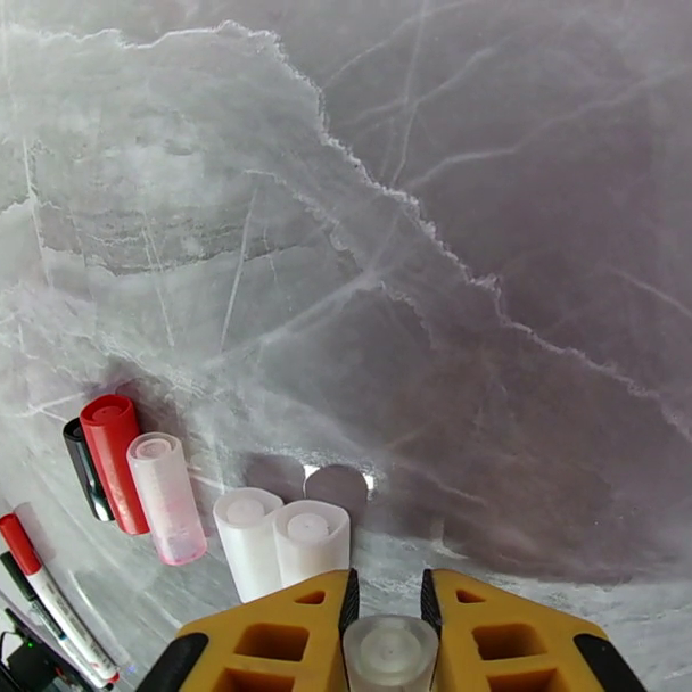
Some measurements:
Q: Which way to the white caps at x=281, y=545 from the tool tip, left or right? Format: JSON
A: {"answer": "left"}
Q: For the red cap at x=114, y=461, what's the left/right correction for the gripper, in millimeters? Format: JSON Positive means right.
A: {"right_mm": -74}
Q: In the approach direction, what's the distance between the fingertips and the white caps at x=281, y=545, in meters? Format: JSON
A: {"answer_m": 0.007}
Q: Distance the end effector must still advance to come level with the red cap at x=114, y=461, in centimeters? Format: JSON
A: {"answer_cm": 2.6}
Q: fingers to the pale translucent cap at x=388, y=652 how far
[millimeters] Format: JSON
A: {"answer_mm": 24}
